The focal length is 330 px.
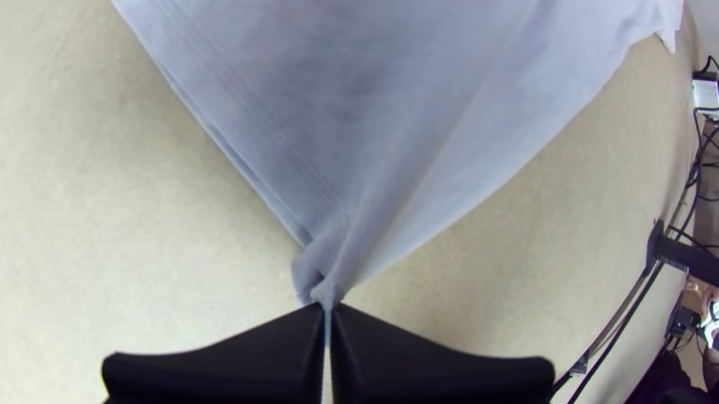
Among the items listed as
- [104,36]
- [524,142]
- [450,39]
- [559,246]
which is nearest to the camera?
[104,36]

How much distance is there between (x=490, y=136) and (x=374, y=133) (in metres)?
0.059

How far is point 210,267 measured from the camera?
0.390 ft

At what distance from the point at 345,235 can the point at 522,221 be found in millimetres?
103

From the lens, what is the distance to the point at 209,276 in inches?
4.70

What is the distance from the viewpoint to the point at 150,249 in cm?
11.0

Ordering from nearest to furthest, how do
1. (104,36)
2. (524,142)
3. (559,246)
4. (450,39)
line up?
(104,36) < (450,39) < (524,142) < (559,246)

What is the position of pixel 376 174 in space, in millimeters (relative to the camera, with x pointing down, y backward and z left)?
(-11, -131, -7)

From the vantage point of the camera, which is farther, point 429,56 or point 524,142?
point 524,142

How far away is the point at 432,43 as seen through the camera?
0.128 meters

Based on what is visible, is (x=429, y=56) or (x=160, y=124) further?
(x=429, y=56)

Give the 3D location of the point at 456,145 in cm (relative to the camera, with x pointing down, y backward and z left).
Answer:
(-2.5, -13.9, -4.3)

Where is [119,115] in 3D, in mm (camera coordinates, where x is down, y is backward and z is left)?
(-36, -97, 91)

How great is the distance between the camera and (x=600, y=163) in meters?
0.186

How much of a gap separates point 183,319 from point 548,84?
21.9 cm

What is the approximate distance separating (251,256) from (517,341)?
0.180 meters

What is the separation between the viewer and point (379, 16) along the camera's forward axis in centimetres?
11.9

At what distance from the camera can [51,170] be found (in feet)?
0.290

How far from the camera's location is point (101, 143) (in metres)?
0.096

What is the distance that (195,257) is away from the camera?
0.381 feet

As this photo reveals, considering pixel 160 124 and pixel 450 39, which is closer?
pixel 160 124

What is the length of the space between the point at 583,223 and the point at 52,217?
304mm

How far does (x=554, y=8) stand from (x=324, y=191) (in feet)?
0.577
